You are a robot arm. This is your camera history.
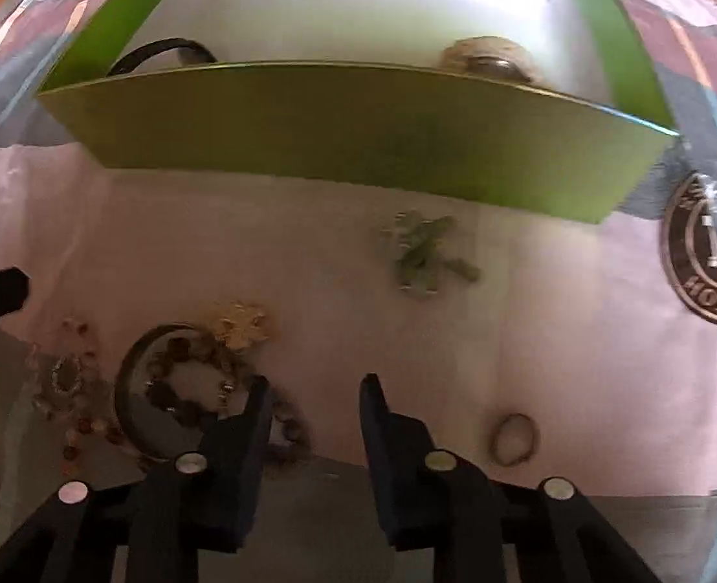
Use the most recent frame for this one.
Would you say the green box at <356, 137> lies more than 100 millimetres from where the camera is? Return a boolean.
True
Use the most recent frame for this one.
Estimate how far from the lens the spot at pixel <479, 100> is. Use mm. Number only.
113
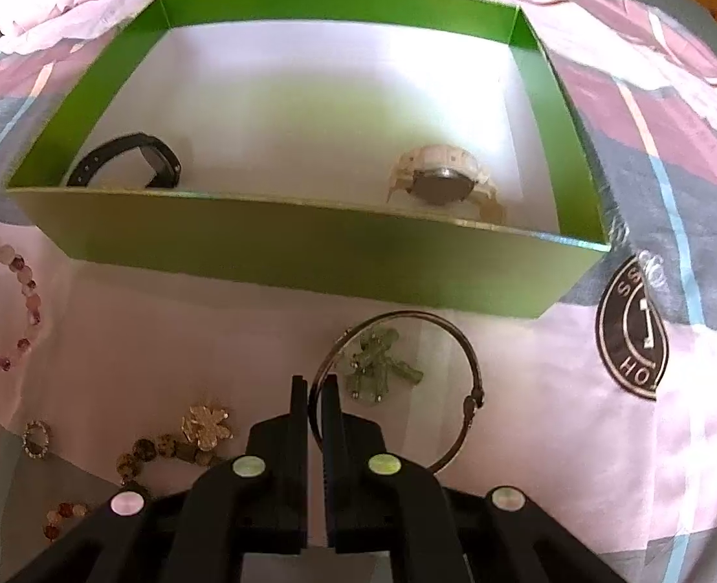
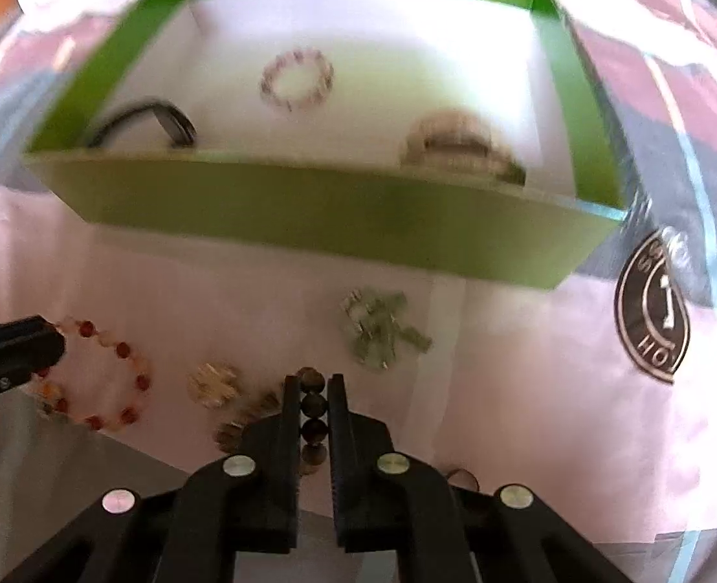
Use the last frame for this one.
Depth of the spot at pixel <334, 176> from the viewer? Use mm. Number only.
131
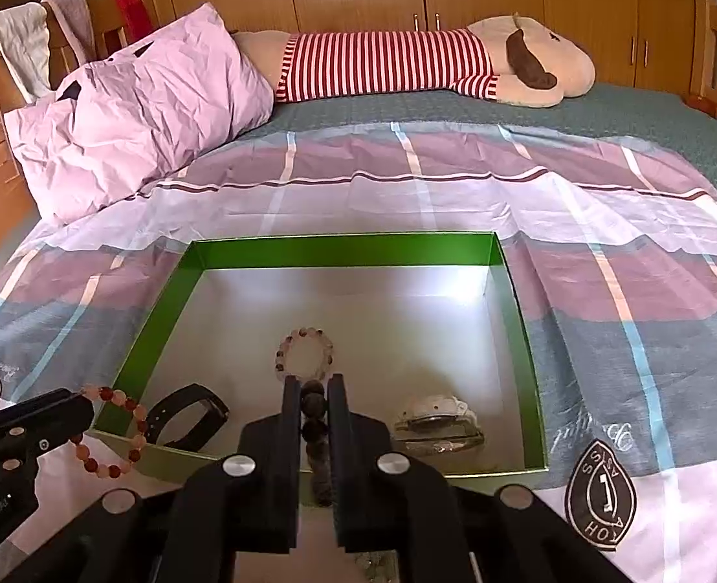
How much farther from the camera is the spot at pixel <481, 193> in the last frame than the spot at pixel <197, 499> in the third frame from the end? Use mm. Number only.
446
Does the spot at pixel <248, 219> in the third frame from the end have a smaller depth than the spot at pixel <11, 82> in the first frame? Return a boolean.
True
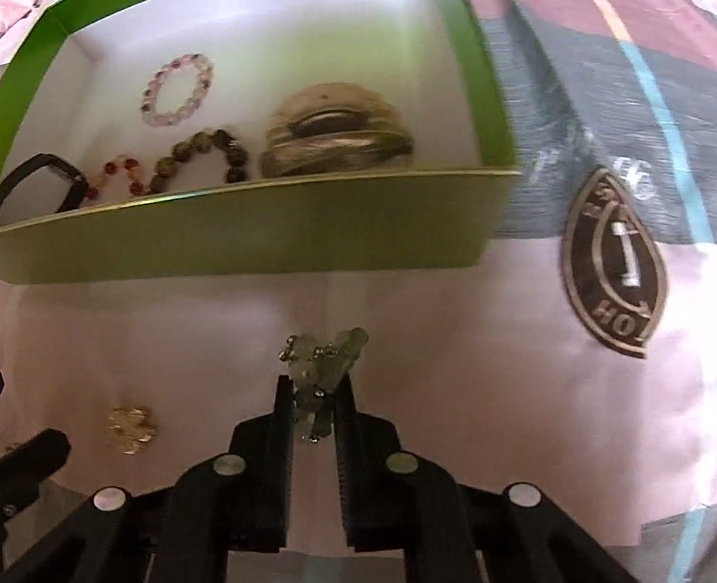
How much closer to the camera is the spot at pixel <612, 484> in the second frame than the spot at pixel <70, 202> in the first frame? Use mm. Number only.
35
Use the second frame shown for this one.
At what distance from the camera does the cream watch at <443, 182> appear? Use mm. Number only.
188
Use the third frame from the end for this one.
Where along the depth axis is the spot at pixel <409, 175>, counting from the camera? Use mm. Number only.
125
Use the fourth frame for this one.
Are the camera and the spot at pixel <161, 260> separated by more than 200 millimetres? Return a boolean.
True
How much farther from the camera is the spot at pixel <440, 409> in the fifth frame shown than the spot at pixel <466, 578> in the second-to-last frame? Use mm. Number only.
98
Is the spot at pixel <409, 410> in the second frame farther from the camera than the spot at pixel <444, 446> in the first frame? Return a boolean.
True
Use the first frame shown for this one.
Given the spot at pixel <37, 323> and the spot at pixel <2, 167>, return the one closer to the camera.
spot at pixel <37, 323>
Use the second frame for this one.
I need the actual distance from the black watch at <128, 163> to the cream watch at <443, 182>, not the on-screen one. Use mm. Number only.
205
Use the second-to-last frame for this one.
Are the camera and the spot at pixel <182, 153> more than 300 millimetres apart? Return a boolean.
True
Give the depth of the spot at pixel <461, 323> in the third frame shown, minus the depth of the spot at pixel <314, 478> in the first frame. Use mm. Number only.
39
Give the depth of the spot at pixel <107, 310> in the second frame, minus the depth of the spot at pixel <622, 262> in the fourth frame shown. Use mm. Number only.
-198
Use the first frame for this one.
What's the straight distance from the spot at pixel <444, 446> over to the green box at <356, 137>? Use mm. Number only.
122
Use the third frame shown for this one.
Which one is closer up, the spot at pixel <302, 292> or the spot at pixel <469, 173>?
spot at pixel <469, 173>
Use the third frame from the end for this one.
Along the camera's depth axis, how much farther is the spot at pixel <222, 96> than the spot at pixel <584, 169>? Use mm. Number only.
87
